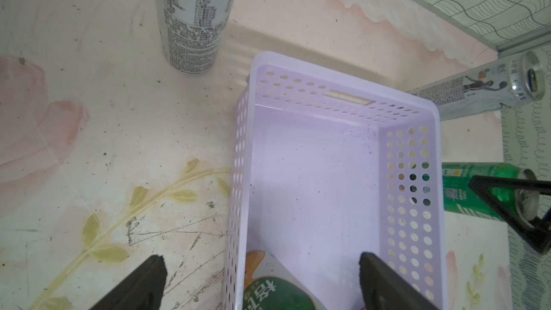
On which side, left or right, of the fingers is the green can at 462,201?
right

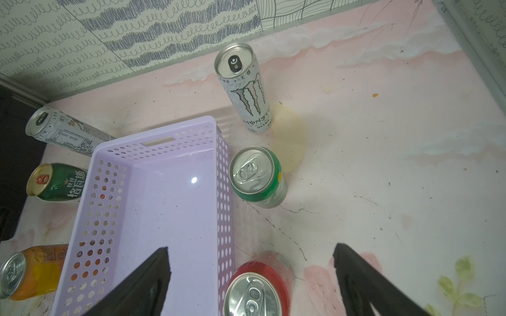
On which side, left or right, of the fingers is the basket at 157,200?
left

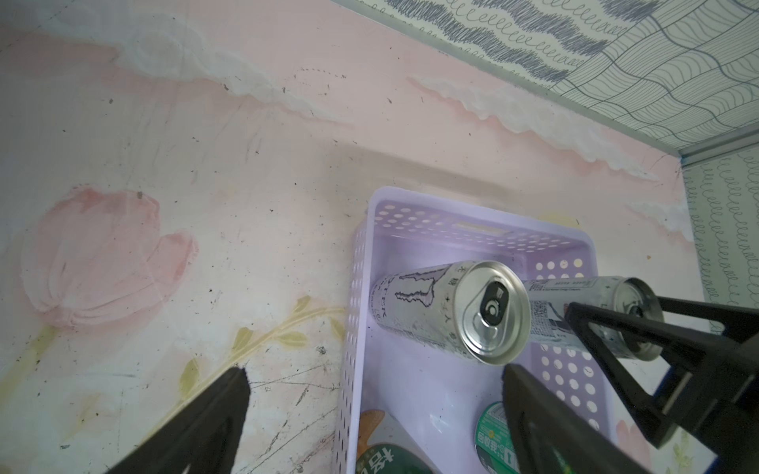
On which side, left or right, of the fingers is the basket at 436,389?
right

